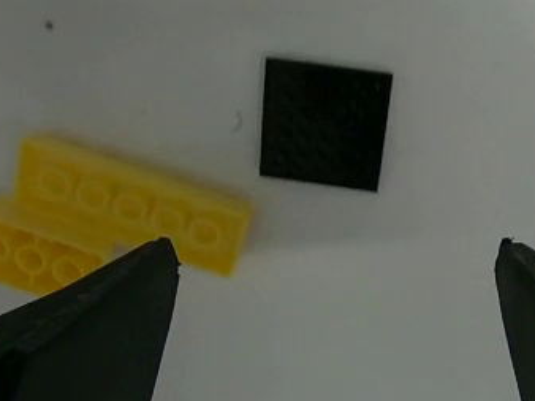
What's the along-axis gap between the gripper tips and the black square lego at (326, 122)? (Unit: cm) Approx. 8.8 centimeters
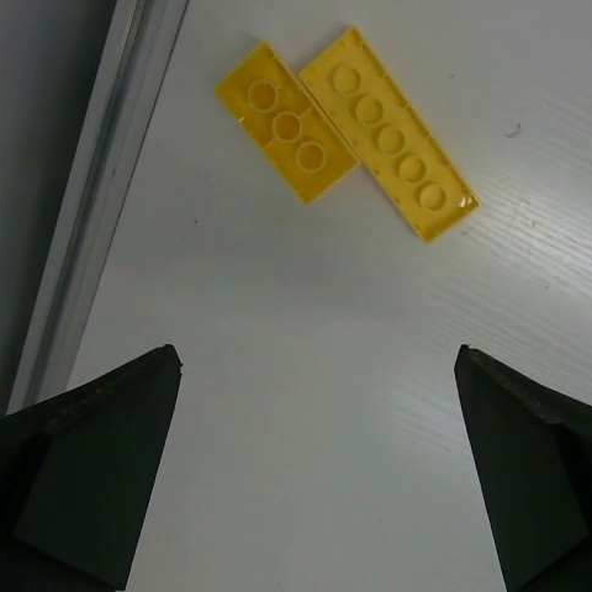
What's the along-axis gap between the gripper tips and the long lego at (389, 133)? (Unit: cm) Approx. 11.6 centimeters
